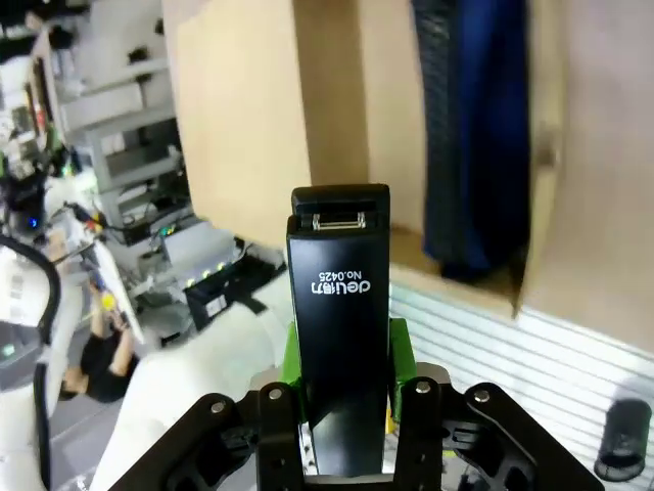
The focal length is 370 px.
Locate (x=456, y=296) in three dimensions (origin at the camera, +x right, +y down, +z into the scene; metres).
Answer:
(0.098, 0.032, 0.270)

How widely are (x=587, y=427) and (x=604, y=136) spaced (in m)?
0.48

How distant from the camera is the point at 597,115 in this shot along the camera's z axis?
8.07 inches

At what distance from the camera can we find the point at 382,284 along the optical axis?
101 mm

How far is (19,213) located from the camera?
41.9 cm

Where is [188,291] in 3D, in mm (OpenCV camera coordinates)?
(-842, 224, 2145)

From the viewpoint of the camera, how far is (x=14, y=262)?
46.0cm

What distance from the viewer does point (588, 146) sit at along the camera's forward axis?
220 mm

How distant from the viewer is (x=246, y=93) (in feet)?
1.01

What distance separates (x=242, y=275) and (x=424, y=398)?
2233mm

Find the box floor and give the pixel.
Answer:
(352, 113)

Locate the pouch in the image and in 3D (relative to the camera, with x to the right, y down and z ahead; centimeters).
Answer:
(475, 134), at (8.5, -6.8, 19.3)

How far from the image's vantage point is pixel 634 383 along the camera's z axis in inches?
14.37

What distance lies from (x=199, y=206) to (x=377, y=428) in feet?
1.25

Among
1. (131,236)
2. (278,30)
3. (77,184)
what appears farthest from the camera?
(131,236)

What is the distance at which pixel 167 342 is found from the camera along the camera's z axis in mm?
2456

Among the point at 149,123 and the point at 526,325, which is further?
the point at 149,123

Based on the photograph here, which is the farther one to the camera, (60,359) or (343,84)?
(60,359)

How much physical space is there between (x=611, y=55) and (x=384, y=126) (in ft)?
0.70

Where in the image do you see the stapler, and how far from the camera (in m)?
(339, 297), 0.102 m
